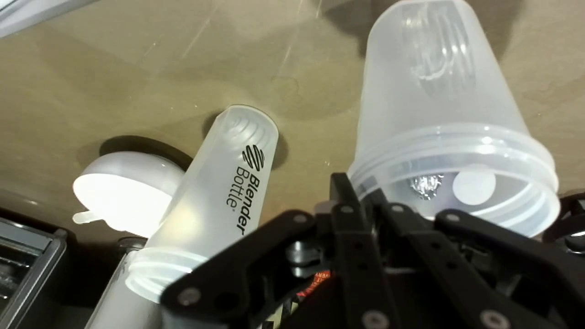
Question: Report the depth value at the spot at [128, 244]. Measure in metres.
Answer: 0.722m

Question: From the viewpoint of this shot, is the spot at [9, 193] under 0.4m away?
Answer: no

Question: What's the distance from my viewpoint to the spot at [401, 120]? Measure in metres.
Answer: 0.158m

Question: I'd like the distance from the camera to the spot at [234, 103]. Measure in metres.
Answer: 0.350m

